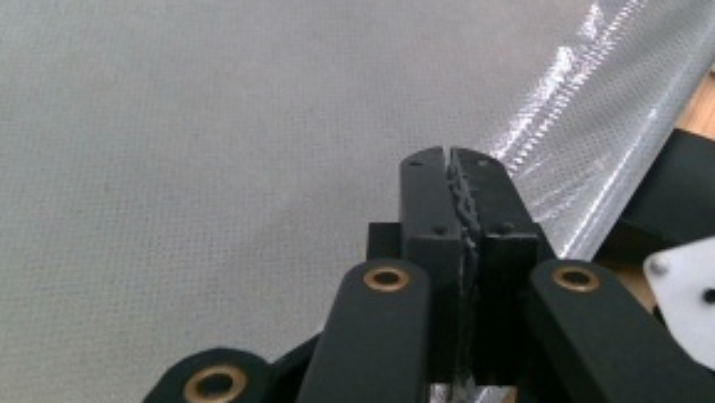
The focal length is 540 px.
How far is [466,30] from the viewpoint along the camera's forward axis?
0.188 metres

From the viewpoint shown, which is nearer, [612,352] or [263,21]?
[612,352]

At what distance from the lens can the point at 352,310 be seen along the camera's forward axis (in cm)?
7.0

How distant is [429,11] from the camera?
190 millimetres

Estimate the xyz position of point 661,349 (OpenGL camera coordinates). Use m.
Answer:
(0.034, -0.017, -0.059)

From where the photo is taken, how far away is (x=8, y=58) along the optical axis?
17.2cm

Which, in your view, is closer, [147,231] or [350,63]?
[147,231]

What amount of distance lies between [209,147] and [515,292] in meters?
0.116

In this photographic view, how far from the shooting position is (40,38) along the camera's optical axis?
17.5 cm

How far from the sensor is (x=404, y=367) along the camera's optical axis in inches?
2.35

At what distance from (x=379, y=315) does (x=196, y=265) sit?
9.6 centimetres

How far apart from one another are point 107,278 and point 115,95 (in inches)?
2.35

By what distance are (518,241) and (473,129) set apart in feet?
0.327

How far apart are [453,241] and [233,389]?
0.038 meters

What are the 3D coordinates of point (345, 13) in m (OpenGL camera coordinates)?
(-0.004, 0.066, -0.187)

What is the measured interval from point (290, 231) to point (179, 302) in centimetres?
3.6

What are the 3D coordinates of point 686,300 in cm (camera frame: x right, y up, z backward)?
(9.2, -2.8, -14.5)

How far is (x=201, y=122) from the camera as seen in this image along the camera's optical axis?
0.560 feet

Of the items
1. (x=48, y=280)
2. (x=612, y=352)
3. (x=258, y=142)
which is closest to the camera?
(x=612, y=352)

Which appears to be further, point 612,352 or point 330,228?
point 330,228

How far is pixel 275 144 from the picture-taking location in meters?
0.170

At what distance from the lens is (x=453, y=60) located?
0.184m

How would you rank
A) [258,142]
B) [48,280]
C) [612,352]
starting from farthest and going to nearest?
[258,142]
[48,280]
[612,352]
